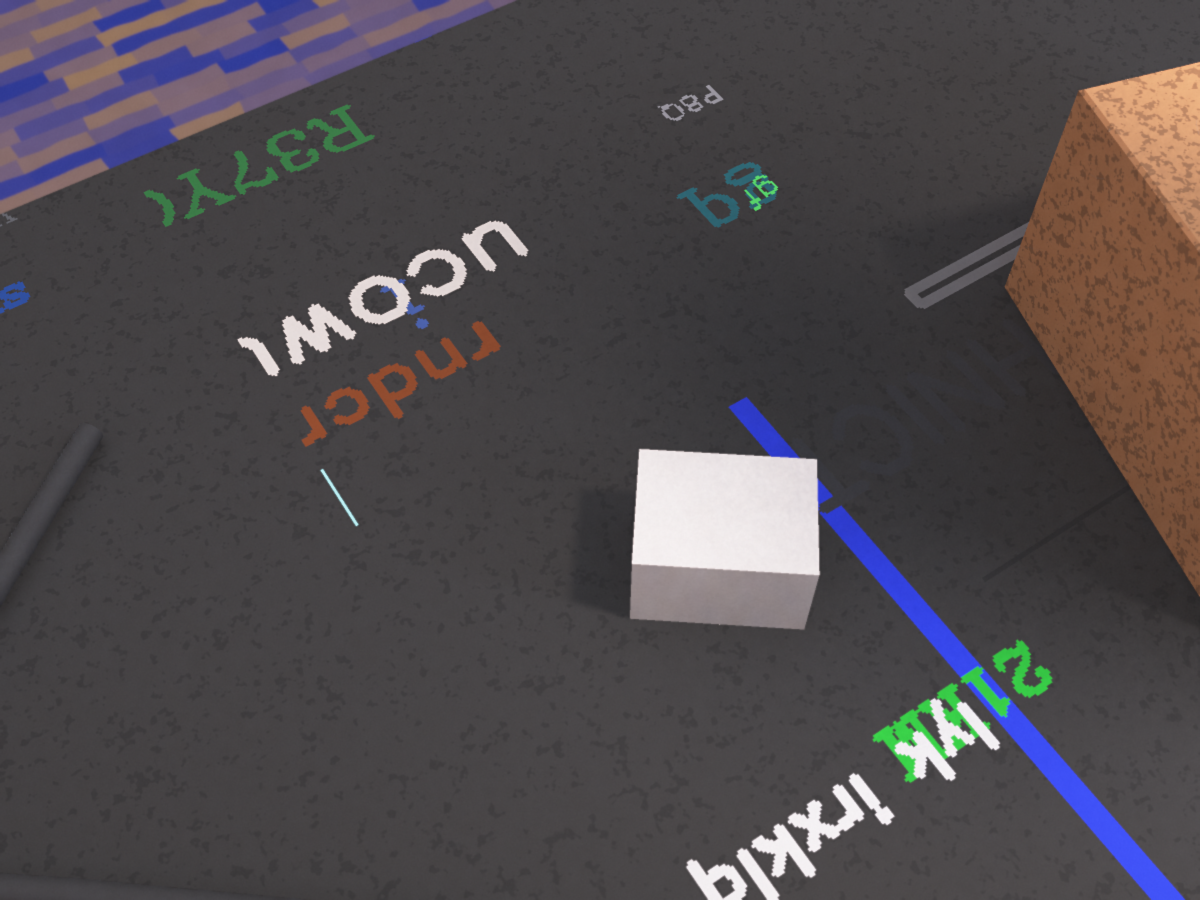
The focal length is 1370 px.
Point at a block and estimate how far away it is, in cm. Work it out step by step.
Location: (725, 539)
Edges: (634, 534), (818, 544)
Span in the image = √((818 − 634)² + (544 − 534)²) = 184 px
Physical span ≈ 3.8 cm
Depth = focal length × physical span ÷ span in the image = 1370 × 3.8 ÷ 184 = 28.3 cm
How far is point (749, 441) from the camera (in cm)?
33.0
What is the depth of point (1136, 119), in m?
0.29
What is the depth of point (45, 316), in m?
0.35
